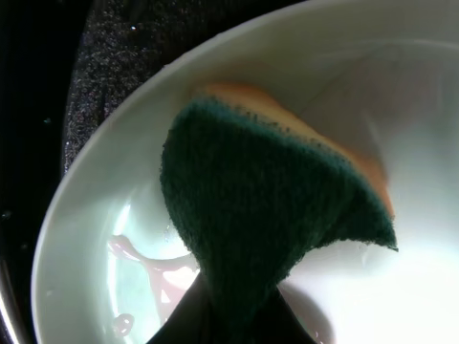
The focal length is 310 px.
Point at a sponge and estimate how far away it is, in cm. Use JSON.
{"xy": [272, 194], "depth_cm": 7.0}
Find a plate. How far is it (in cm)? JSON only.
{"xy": [404, 75], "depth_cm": 7.6}
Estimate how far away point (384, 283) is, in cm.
10.0
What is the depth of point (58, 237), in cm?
9.0
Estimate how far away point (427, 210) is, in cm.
9.1
